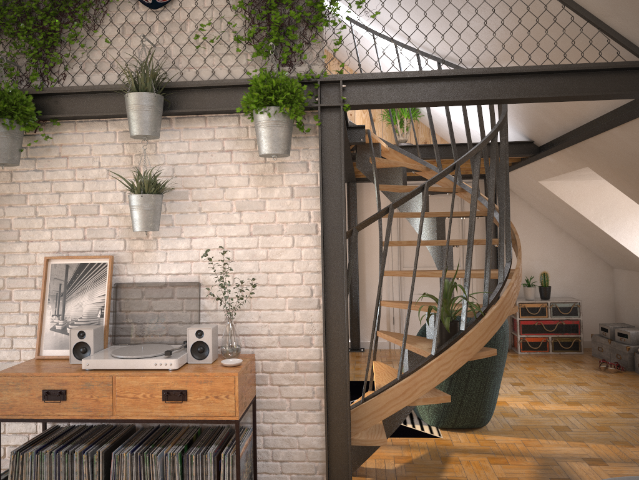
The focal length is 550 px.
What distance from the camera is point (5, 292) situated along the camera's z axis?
3317 mm

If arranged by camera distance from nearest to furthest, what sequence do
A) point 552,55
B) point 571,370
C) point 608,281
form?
1. point 552,55
2. point 571,370
3. point 608,281

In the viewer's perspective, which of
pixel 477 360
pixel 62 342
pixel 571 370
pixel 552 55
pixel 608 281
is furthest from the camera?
pixel 608 281

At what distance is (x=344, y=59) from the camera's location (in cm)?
771

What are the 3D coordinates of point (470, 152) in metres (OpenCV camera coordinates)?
(0.96, -0.41, 3.49)

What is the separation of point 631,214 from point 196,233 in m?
5.33

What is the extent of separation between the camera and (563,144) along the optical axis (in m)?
4.67

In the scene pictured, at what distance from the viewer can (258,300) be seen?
319 centimetres

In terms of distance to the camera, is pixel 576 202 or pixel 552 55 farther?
pixel 576 202

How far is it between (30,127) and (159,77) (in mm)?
804

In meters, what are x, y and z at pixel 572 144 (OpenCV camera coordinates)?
(2.14, -0.61, 4.68)

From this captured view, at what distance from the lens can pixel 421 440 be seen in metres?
4.35

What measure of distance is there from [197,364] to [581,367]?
17.4 feet

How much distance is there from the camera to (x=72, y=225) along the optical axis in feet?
10.8

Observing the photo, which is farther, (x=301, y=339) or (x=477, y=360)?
(x=477, y=360)

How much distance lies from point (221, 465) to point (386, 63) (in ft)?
16.4

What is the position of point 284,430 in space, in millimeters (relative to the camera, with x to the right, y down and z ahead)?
(-198, 1218, 3154)

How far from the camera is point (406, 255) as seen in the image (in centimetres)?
780

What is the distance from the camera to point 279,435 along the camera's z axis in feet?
10.4

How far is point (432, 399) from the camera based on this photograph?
3274 millimetres

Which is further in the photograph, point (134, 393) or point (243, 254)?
point (243, 254)

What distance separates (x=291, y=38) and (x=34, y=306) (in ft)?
7.18

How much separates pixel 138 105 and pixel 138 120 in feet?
0.27
